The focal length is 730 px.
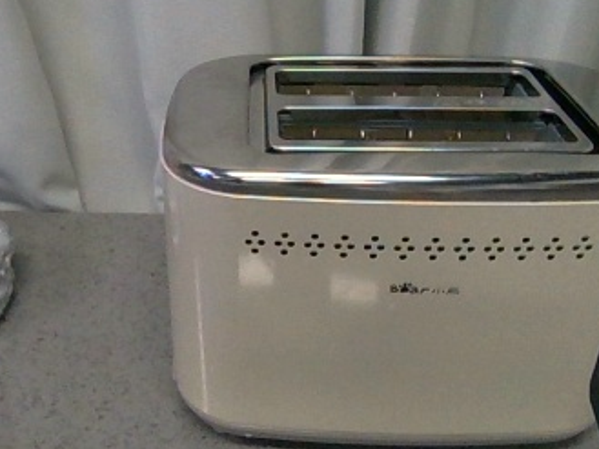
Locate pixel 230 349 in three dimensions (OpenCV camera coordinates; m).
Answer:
(-0.036, 0.064, 0.373)

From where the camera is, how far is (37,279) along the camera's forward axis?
1.747 ft

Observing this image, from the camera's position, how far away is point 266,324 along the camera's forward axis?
1.191 ft

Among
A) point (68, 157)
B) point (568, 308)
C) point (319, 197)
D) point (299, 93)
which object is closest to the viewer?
point (319, 197)

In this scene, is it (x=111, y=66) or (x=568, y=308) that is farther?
(x=111, y=66)

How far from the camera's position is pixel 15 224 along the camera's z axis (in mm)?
590

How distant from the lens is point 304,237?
33.4 centimetres

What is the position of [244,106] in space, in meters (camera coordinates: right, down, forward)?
(-0.029, -0.062, 0.374)

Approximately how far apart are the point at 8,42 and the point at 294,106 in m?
0.266

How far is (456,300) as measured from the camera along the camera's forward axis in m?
0.357

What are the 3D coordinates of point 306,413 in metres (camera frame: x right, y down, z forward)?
(0.003, 0.102, 0.399)

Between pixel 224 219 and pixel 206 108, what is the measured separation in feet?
0.230

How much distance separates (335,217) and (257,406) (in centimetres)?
12.8

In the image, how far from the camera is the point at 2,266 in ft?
1.592

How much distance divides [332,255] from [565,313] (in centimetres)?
12.1

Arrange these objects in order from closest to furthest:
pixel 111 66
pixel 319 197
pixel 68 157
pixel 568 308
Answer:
pixel 319 197, pixel 568 308, pixel 111 66, pixel 68 157

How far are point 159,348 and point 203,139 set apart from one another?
0.191 m

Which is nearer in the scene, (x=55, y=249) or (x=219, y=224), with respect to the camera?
(x=219, y=224)

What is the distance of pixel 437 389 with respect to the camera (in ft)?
1.284

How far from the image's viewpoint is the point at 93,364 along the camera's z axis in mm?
464

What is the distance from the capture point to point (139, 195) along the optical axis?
2.019ft

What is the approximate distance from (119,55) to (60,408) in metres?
0.272

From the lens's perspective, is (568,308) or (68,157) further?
(68,157)
